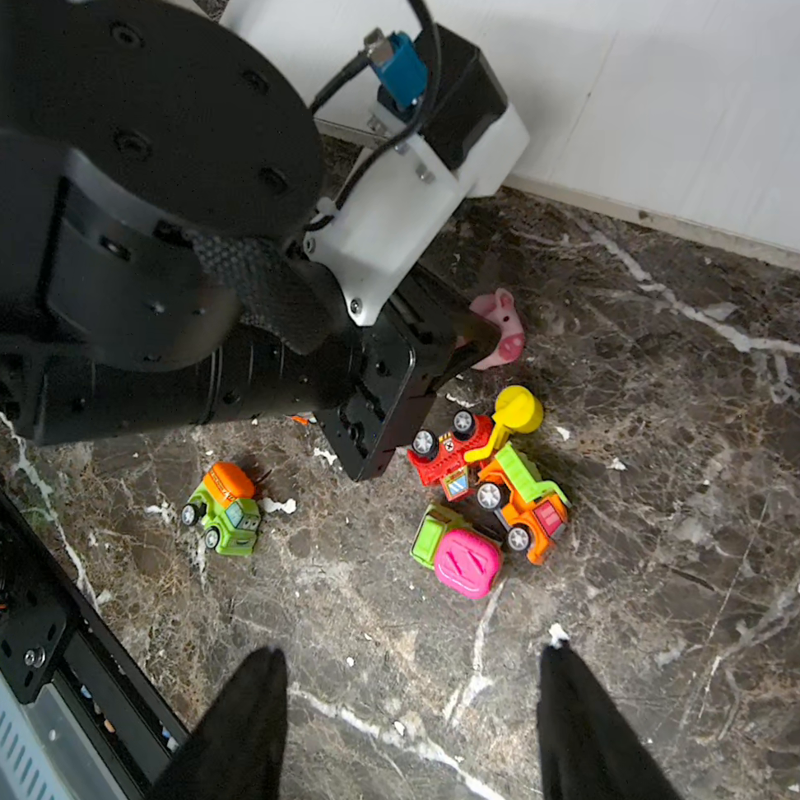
Question: Do you know how far the fingertips are from the pink pig at (495, 306)?
1: 453 mm
2: 213 mm
Answer: 2

